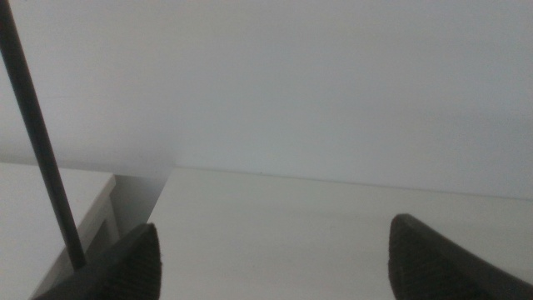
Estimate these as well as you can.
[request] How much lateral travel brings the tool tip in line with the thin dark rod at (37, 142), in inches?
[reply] left: 9.4 in
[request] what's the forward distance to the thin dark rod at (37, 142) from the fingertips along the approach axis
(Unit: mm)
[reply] approx. 270 mm
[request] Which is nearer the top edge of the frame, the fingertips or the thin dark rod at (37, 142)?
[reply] the thin dark rod at (37, 142)
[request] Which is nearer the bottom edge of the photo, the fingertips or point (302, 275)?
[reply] point (302, 275)
